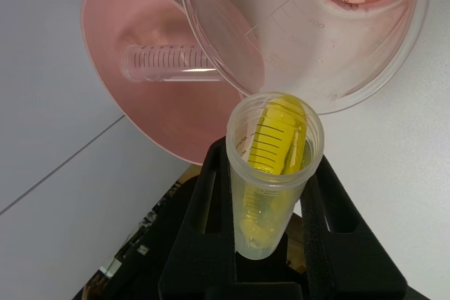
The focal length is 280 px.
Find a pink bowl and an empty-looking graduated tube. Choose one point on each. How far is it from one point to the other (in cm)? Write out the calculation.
Pink bowl: pixel (179, 111), depth: about 27.8 cm
Empty-looking graduated tube: pixel (158, 62), depth: about 22.6 cm
Gap in the image plane: about 3.1 cm
Depth gap = 27.8 - 22.6 = 5.2 cm
Total distance = sqrt(gap in the image plane^2 + depth gap^2) = sqrt(3.1^2 + 5.2^2) = 6.1 cm
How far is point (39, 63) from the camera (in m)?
0.26
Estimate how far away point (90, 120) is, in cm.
36.2
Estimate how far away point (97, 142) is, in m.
0.40
